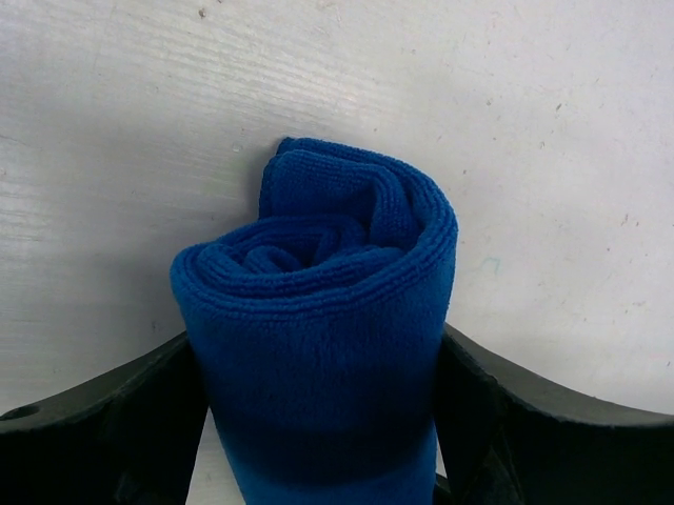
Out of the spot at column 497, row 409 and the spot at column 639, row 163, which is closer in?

The spot at column 497, row 409.

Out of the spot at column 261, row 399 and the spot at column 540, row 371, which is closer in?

The spot at column 261, row 399.

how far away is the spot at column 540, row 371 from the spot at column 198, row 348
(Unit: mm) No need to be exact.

237 mm.

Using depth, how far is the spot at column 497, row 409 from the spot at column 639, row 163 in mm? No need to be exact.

227 mm.

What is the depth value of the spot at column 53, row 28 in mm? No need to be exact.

107 mm.

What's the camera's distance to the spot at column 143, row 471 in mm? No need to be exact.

89 mm.

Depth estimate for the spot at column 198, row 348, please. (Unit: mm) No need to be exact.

100 mm.

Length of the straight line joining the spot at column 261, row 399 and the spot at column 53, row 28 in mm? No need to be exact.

110 mm.

